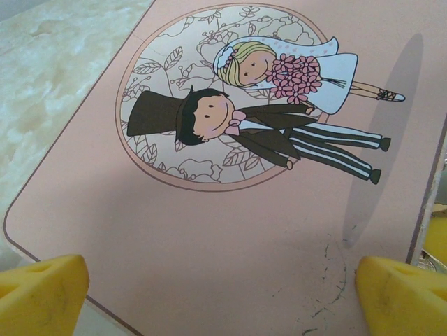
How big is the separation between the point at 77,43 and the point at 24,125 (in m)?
0.115

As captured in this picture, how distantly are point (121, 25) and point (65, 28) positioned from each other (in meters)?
0.084

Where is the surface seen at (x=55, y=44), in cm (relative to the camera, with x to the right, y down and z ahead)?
(-20.1, -15.5, 33.5)

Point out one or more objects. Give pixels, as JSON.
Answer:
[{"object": "box lid", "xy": [209, 238]}]

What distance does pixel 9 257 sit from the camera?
9.01 inches

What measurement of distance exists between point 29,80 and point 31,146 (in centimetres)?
9.6

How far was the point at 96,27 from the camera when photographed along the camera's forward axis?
32.8cm

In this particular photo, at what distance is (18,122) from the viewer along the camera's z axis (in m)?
0.296

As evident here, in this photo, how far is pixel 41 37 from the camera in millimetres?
348

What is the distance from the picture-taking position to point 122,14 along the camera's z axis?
0.325 meters

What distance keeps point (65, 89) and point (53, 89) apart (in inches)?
0.74

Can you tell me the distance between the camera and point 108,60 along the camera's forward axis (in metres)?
0.299

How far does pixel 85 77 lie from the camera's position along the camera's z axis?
11.71 inches

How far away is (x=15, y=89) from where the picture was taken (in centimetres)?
32.0

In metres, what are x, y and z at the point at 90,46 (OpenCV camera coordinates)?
(-0.150, -0.144, 0.317)
